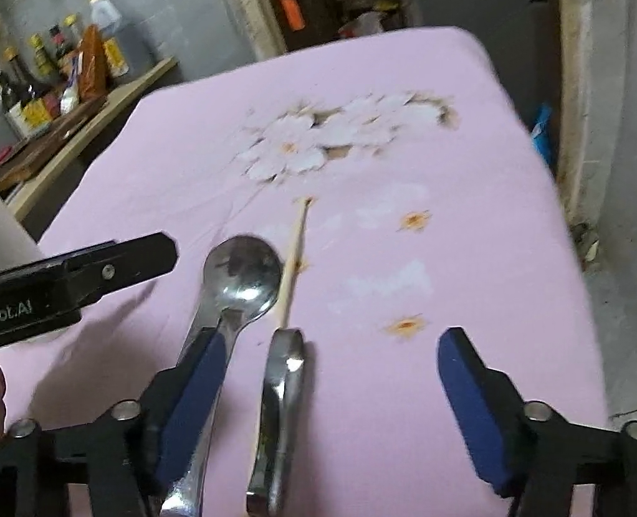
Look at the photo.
At what distance from the camera does the spot at pixel (498, 120) appear (inches)?
=> roughly 9.7 inches
At what distance from the camera does the spot at pixel (597, 108) appear (inches)?
=> roughly 26.7 inches
At what distance from the camera does the spot at pixel (111, 185) appear (inches)?
=> roughly 14.5 inches
At what distance from the camera does the spot at pixel (354, 98) appear (inches)?
=> roughly 13.0 inches
At what distance from the camera does the spot at pixel (619, 425) appear (inches)?
=> roughly 24.0 inches
At what distance from the camera does the spot at pixel (359, 45) appear (inches)?
=> roughly 16.1 inches
Distance, the spot at pixel (42, 81) to the spot at pixel (498, 120) (inches)?
=> roughly 40.7 inches
